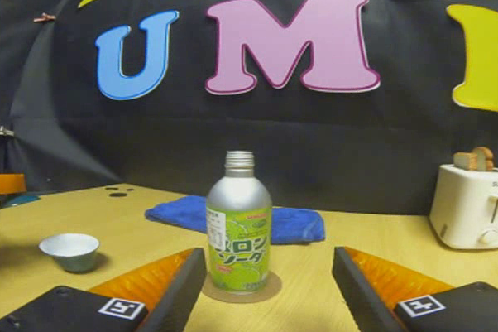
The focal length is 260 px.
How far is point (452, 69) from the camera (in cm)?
41.2
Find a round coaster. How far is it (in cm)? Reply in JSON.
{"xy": [230, 297], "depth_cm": 26.3}
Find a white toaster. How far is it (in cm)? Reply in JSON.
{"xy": [476, 206], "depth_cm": 30.6}
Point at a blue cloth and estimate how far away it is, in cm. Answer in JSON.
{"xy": [296, 223], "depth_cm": 48.0}
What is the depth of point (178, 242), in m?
0.407
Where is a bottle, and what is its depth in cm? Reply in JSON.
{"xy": [237, 198], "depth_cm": 24.3}
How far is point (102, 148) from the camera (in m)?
0.681
